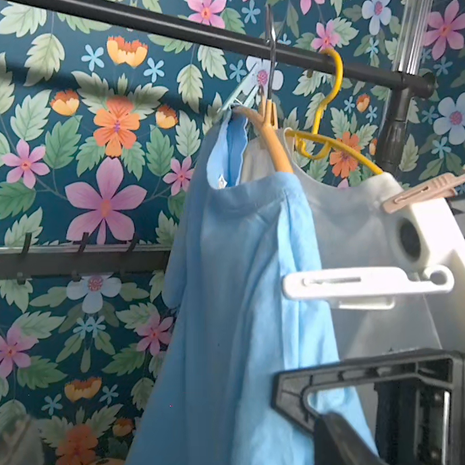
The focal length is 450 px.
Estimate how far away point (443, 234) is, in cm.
22.7
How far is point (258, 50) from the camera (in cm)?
45.4
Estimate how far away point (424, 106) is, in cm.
87.3
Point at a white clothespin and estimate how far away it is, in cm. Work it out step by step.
Position in the image: (362, 287)
Edge pixels: (283, 290), (453, 286)
Apparent span = √((453 − 283)² + (290 − 286)²) = 170 px
True span ≈ 8.0 cm
Distance from the camera = focal length × true span ÷ apparent span = 450 × 8.0 ÷ 170 = 21.2 cm
